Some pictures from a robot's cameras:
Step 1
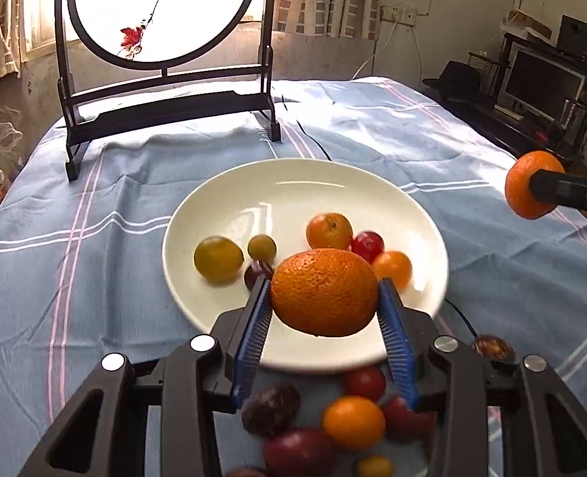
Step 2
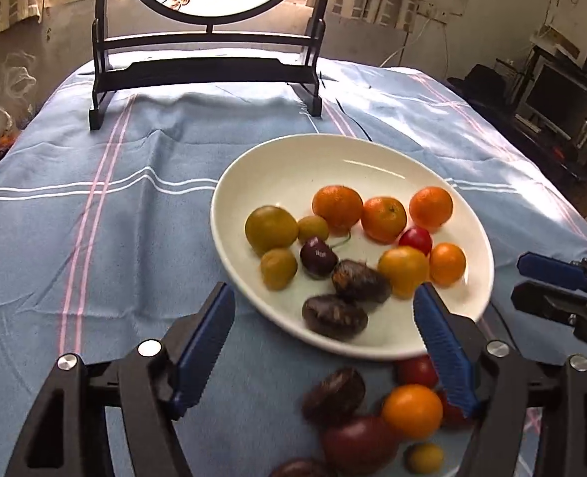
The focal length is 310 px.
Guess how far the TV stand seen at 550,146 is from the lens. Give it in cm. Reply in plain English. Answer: That's 83.7 cm.
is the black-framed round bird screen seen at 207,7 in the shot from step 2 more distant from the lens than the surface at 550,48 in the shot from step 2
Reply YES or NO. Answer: NO
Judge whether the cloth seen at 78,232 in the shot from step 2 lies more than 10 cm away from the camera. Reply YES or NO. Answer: YES
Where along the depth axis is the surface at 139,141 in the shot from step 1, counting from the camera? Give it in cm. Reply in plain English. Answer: Close to 44.2 cm.
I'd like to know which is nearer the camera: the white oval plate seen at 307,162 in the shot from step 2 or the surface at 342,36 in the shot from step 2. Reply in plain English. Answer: Should be the white oval plate seen at 307,162 in the shot from step 2.
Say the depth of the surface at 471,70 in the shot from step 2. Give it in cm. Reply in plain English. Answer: Approximately 107.8 cm.
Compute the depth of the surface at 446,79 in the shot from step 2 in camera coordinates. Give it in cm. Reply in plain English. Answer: It's 121.7 cm away.
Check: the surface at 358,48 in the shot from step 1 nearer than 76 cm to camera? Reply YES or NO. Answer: NO
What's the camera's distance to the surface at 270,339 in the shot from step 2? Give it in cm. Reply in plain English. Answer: Its depth is about 20.4 cm.
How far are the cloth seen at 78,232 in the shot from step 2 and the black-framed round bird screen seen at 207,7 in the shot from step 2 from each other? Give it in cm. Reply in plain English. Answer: Around 34.6 cm, point to point.
